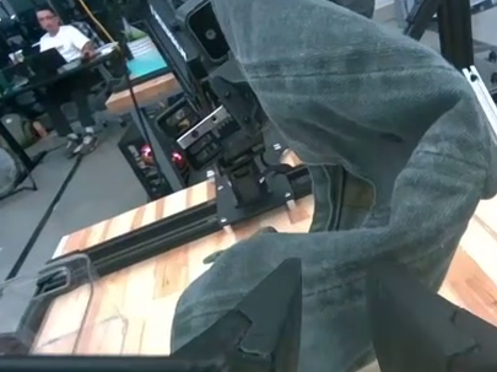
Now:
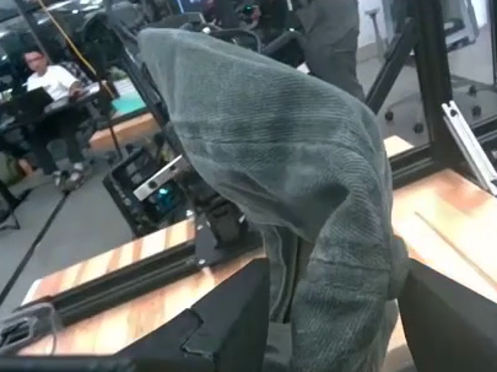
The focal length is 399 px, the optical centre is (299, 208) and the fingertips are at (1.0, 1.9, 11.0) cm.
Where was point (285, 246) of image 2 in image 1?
[333, 186]
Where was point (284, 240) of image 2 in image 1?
[332, 180]
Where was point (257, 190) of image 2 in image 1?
[325, 124]
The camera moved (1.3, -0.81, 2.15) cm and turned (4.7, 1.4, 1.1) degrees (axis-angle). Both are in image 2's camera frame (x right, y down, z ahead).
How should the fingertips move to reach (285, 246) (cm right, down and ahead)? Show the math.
In image 1: (333, 186)
Lens distortion: small
Corrected for the turn = (333, 186) rotated by (-4.7, -1.4, -1.1) degrees = (323, 218)
Shift in x = 323 - 285 = 38 px
Pixels from centre = 323 - 299 = 24 px
Depth = (focal length × move right - pixels from centre × move ahead) / shift = (399 × 1.3 - 24 × 2.15) / 38 = (518.7 - 51.6) / 38 = 467.1 / 38 = 12.3 cm
Right of the camera = (x - centre x) × depth / focal length = (285 - 299) × 12.3 / 399 = -0.4 cm
Down from the camera = (y - centre y) × depth / focal length = (246 - 208) × 12.3 / 399 = 1.2 cm
From the fingertips = (right, down, depth) - fingertips = (-0.4, 1.2, 12.3) - (1.0, 1.9, 11.0) = (-1.4, -0.7, 1.3) cm
Would the fingertips close on that exact spot? no
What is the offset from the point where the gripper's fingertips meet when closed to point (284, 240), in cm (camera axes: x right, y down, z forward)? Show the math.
In image 1: (332, 180)
Lens distortion: small
Corrected for the turn = (332, 180) rotated by (-4.7, -1.4, -1.1) degrees = (322, 212)
Shift in x = 322 - 284 = 38 px
Pixels from centre = 322 - 299 = 23 px
Depth = (focal length × move right - pixels from centre × move ahead) / shift = (399 × 1.3 - 23 × 2.15) / 38 = (518.7 - 49.45) / 38 = 469.25 / 38 = 12.3 cm
Right of the camera = (x - centre x) × depth / focal length = (284 - 299) × 12.3 / 399 = -0.5 cm
Down from the camera = (y - centre y) × depth / focal length = (240 - 208) × 12.3 / 399 = 1.0 cm
From the fingertips = (right, down, depth) - fingertips = (-0.5, 1.0, 12.3) - (1.0, 1.9, 11.0) = (-1.5, -0.9, 1.3) cm
Would the fingertips close on that exact spot? no
